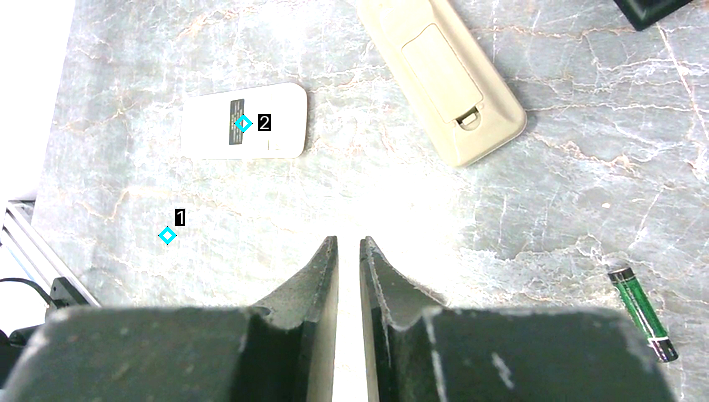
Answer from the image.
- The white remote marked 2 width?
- Approximately 54 mm
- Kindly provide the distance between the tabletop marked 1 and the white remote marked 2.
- Approximately 157 mm
